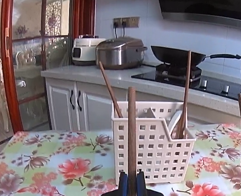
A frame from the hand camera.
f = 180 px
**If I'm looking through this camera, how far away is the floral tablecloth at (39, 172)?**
approximately 35.5 cm

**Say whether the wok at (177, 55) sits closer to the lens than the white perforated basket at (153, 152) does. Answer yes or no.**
no

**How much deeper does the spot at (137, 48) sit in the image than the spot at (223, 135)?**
approximately 66.6 cm

